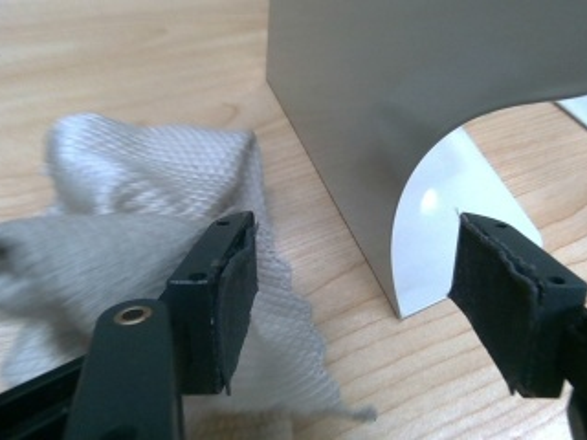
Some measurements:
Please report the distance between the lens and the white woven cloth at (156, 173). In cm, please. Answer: roughly 16.3 centimetres
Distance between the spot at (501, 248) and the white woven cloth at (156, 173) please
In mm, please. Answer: roughly 130 millimetres
